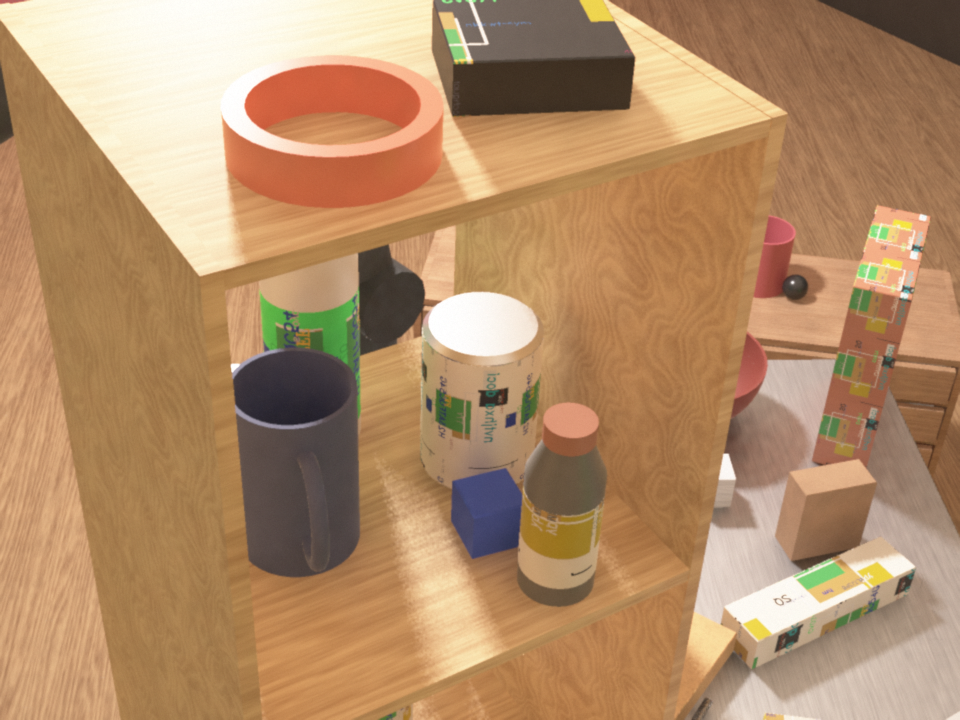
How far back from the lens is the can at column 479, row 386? 83.1 cm
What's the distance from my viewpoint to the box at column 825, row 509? 125.9 cm
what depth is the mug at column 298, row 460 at 76.7 cm
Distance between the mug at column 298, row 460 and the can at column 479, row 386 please 12.4 cm
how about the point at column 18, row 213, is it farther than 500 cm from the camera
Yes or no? No
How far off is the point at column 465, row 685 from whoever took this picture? 114.8 cm
